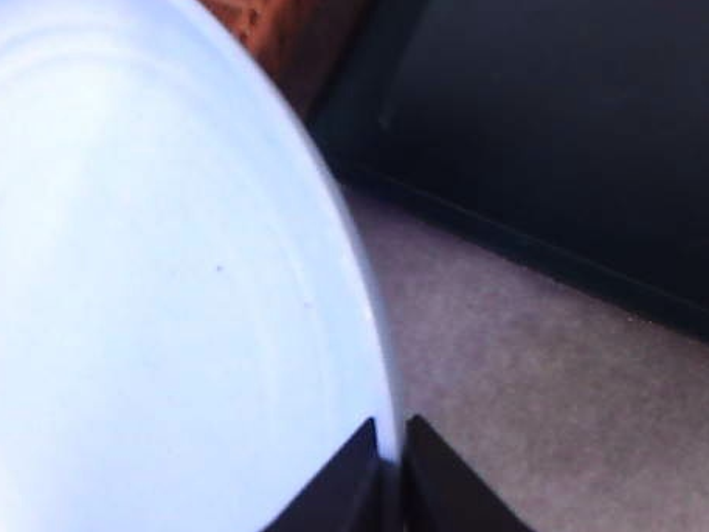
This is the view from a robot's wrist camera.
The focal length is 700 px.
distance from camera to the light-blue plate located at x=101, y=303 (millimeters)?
178mm
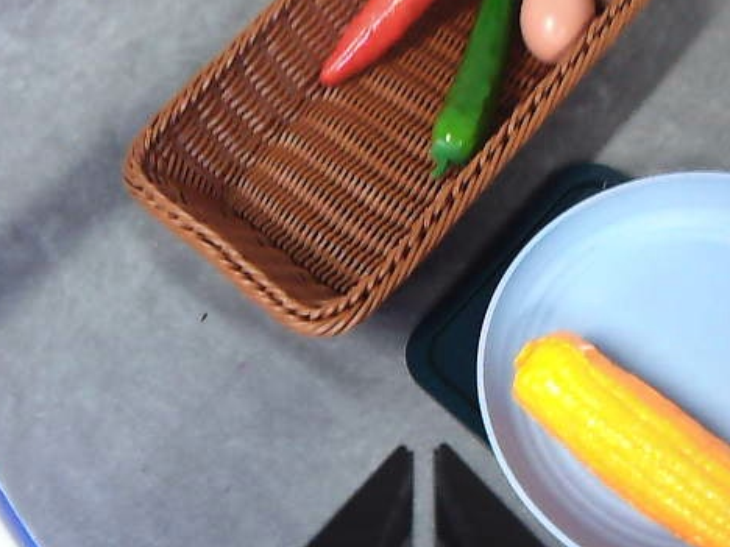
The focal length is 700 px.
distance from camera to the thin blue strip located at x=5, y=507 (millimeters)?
420mm
